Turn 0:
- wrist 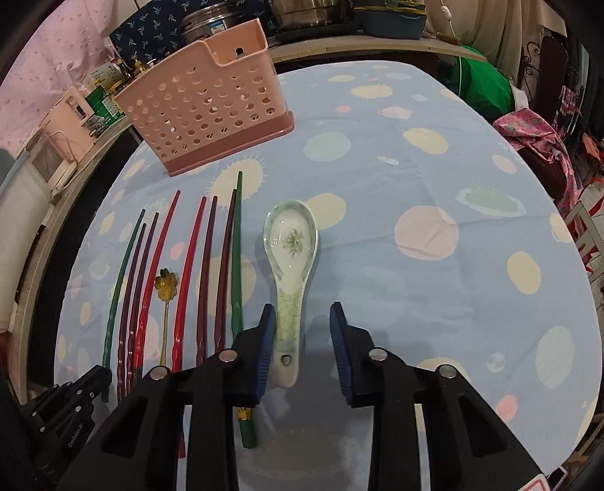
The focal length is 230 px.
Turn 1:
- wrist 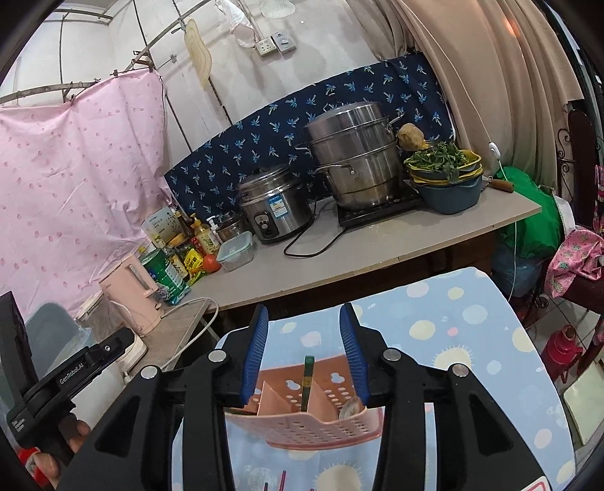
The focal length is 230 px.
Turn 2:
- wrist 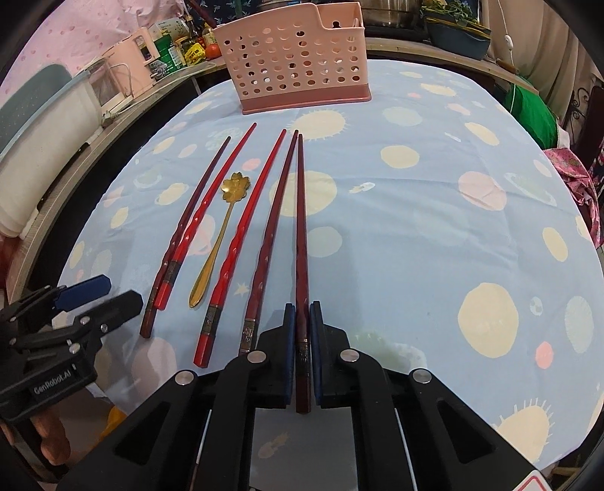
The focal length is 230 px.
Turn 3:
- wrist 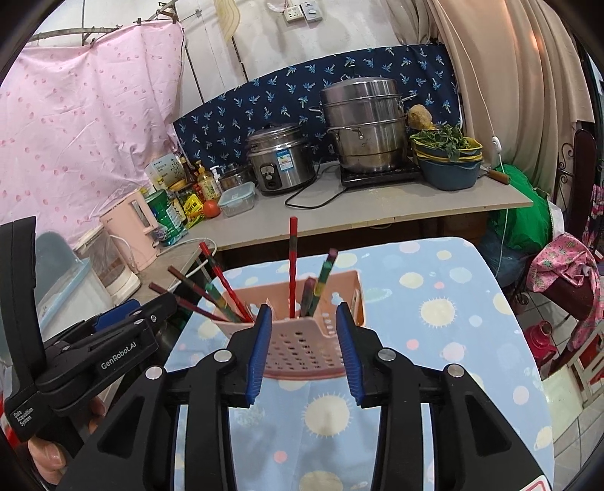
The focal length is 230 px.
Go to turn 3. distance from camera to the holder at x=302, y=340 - 26.2 cm
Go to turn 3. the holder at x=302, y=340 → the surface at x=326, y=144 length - 100.8 cm
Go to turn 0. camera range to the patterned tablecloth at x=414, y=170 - 17.6 cm
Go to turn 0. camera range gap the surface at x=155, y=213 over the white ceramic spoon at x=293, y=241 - 7.8 cm
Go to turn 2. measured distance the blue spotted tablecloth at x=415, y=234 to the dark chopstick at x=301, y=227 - 7.7 cm
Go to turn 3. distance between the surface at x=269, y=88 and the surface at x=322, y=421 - 117.3 cm
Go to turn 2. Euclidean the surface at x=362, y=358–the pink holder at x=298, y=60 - 30.3 cm
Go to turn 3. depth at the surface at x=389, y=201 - 63.3 cm
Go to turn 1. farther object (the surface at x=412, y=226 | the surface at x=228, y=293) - The surface at x=228, y=293
